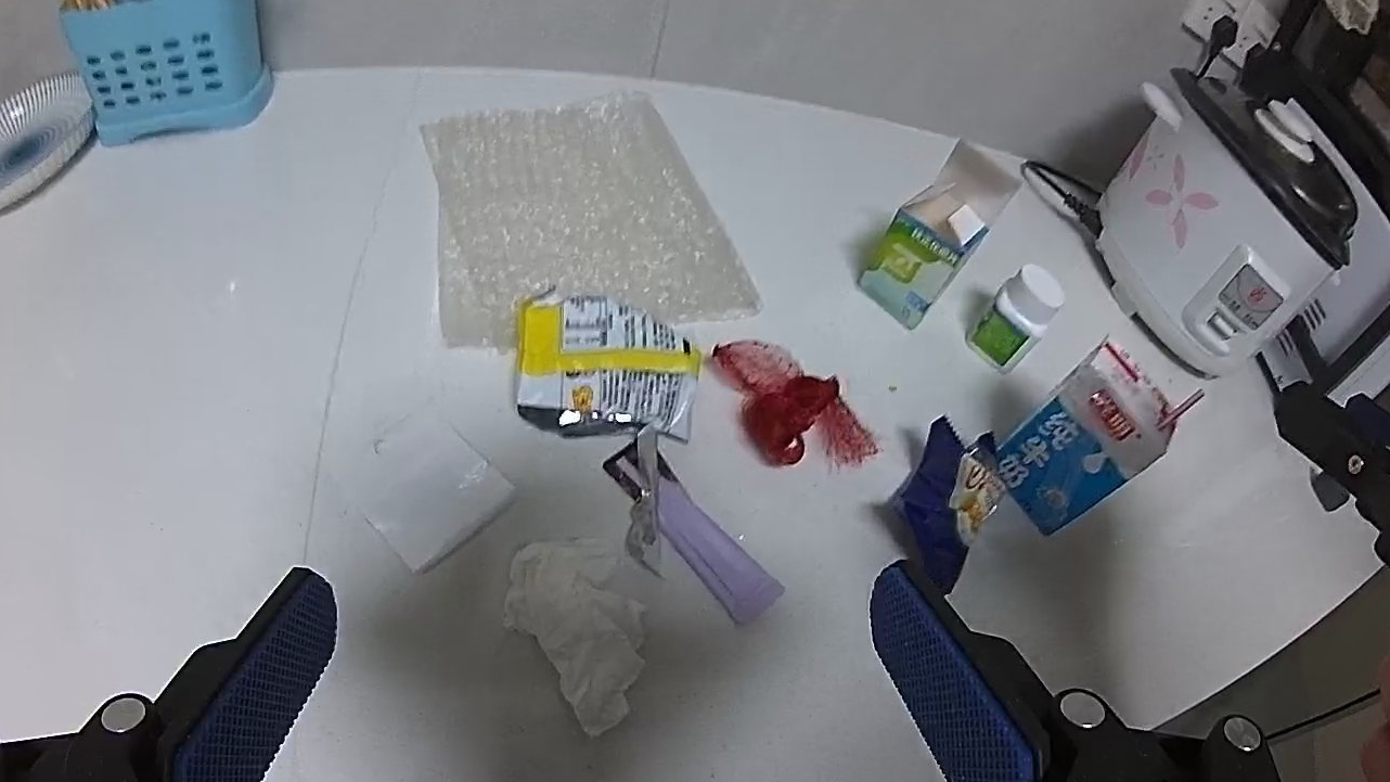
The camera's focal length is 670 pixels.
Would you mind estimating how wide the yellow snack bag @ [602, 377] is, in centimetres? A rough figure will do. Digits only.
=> 9
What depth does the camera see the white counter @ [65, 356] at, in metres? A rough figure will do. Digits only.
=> 0.31
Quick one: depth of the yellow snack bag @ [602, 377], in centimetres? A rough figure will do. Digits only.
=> 32
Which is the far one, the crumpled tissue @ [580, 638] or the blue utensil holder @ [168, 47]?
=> blue utensil holder
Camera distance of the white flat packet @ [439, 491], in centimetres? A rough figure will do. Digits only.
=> 30
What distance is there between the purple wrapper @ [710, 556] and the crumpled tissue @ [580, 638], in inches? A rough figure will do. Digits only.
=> 3
